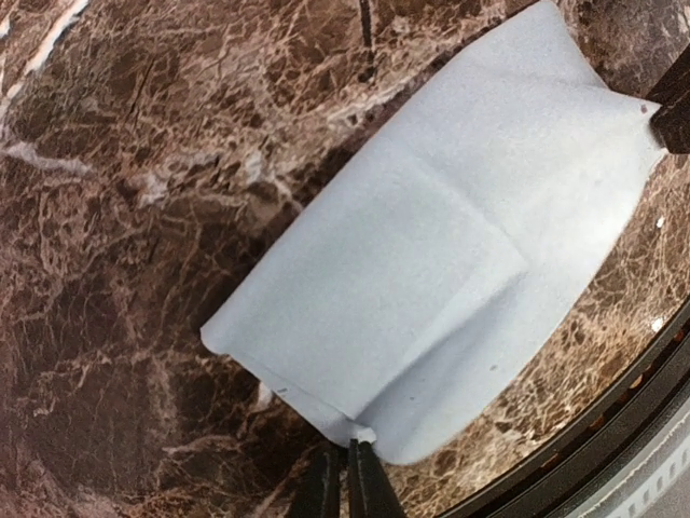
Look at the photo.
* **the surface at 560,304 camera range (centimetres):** 9.4
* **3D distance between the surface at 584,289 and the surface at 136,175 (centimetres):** 13.1
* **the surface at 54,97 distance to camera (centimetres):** 7.4
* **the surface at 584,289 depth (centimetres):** 9.7
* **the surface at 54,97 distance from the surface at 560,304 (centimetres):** 15.4
